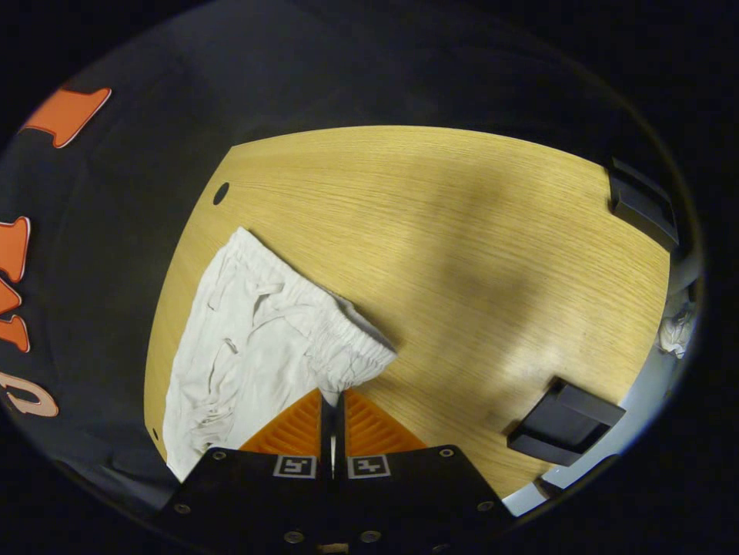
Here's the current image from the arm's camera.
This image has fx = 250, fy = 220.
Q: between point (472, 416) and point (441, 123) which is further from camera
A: Point (441, 123)
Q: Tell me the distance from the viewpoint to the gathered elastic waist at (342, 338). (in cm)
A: 15.2 centimetres
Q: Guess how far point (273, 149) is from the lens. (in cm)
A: 34.1 centimetres
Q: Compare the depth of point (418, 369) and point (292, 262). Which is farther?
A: Point (292, 262)
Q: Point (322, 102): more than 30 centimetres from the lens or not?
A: Yep
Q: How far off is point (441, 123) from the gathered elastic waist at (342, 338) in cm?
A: 72.9 centimetres
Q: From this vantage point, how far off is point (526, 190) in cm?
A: 14.9 centimetres
